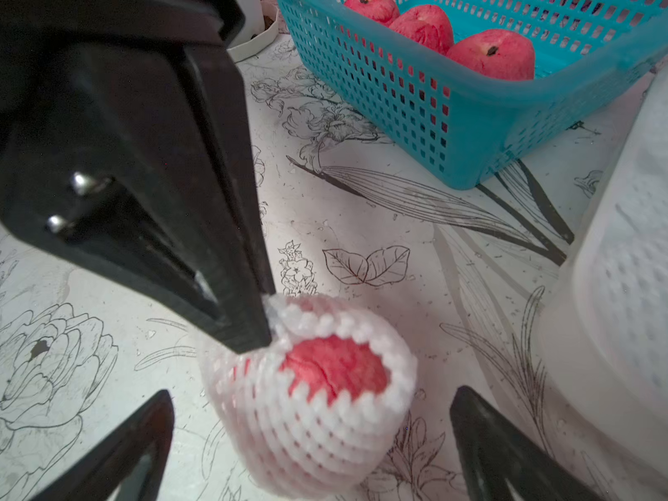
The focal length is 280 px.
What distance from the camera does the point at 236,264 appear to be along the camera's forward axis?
0.073 m

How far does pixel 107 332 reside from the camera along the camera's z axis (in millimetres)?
206

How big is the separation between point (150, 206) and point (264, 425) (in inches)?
2.64

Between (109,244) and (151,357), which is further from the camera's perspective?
(151,357)

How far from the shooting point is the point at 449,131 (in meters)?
0.193

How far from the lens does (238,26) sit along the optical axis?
0.096m

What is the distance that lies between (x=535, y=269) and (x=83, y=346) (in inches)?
13.11

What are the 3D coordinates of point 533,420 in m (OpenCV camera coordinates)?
(0.106, 0.084, 0.161)

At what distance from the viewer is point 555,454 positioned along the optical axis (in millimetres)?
153

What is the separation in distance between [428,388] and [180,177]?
16.9 centimetres

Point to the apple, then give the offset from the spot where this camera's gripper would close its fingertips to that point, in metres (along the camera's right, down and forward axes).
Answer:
(333,368), offset (0.007, -0.017, -0.011)

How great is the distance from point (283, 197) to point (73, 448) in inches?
8.73

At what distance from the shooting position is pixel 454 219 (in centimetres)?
22.9

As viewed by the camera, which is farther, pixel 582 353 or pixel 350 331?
pixel 582 353

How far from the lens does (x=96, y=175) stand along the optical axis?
5.5 cm

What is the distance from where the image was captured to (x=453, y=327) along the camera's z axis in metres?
0.188

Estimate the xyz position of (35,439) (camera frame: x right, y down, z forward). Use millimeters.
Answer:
(-198, 117, 173)
